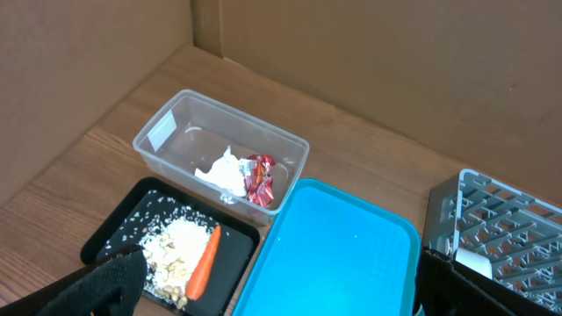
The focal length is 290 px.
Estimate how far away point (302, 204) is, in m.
0.64
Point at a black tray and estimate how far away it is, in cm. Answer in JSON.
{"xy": [241, 240], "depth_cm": 56.9}
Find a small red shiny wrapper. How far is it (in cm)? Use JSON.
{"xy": [258, 179], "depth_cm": 59.9}
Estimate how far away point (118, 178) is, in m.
0.60
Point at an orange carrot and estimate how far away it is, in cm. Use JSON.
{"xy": [196, 285], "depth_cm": 50.1}
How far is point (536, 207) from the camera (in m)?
0.63
